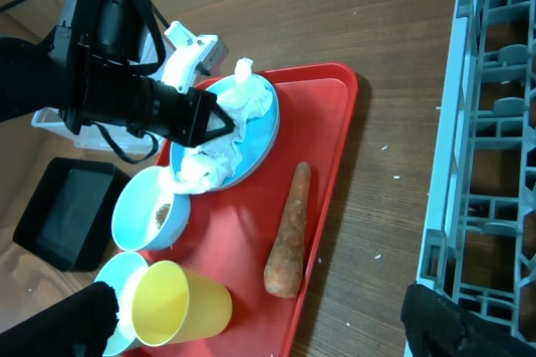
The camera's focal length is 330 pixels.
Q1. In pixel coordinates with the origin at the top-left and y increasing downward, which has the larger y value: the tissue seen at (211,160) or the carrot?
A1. The carrot.

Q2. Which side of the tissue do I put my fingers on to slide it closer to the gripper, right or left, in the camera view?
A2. Left.

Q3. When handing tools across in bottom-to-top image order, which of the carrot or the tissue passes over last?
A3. The tissue.

